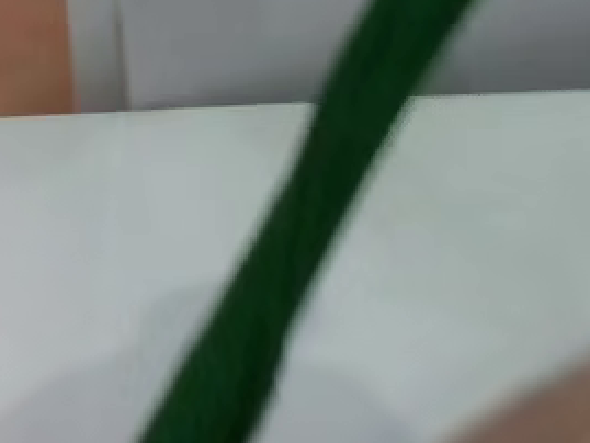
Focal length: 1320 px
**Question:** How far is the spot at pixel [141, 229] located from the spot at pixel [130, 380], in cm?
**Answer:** 14.5 centimetres

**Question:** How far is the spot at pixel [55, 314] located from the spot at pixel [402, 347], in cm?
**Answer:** 17.7 centimetres

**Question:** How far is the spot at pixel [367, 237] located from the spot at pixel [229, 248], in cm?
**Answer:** 7.6 centimetres

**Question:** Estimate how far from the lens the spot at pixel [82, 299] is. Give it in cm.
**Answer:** 68.8 centimetres

